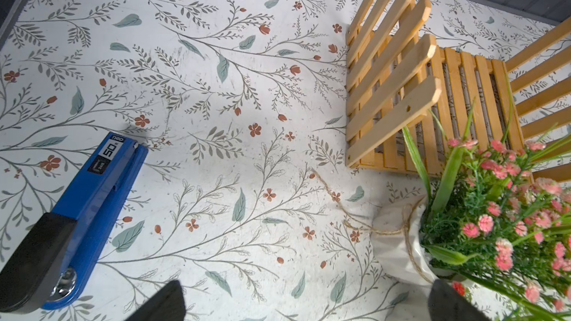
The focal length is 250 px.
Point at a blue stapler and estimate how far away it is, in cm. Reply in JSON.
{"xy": [43, 276], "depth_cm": 18.5}
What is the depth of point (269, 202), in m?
0.295
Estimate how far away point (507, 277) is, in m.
0.191
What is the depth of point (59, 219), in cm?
20.0
